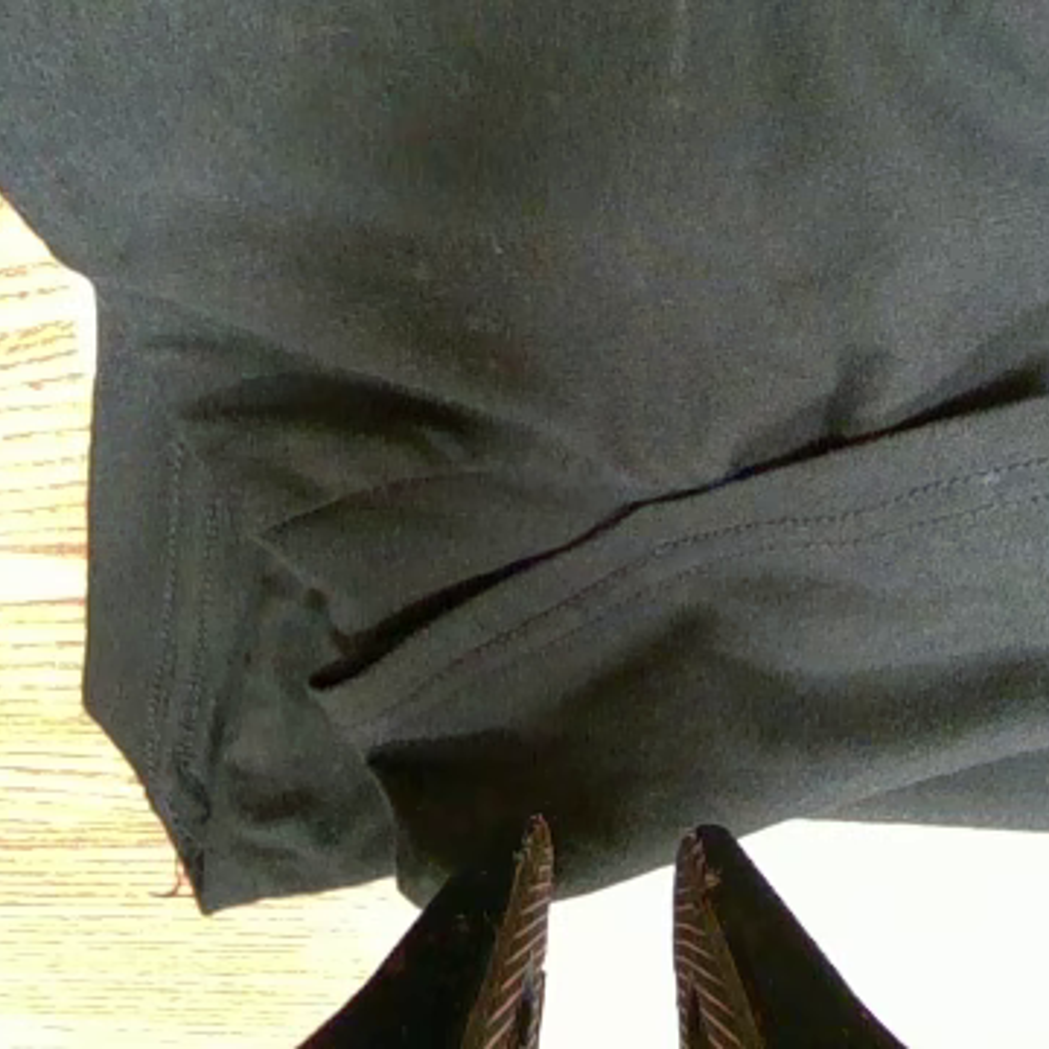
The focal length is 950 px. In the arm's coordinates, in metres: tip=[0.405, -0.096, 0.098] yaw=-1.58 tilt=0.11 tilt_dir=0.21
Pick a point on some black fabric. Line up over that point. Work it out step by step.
Black fabric: pixel (820, 406)
Going straight down, the gripper lands at: (627, 544)
Gap right in the image ≈ 0.034 m
Gap up in the image ≈ 0.027 m
Image right, in the arm's axes = (cos(yaw), sin(yaw)) = (cos(-1.58), sin(-1.58)) = (-0.009, -1.000)
Image up, in the arm's axes = (-sin(yaw), cos(yaw)) = (1.000, -0.009)
Move = gap right · image right + gap up · image up = 0.034 · (-0.009, -1.000) + 0.027 · (1.000, -0.009) = (0.027, -0.034) m
Goal = tip + move = (0.405, -0.096) + (0.027, -0.034) = (0.432, -0.130) m
Length of the move = √(0.027² + (-0.034)²) = 0.043 m
Lined up already (within 0.02 m)? 0.043 ≥ 0.02, so no
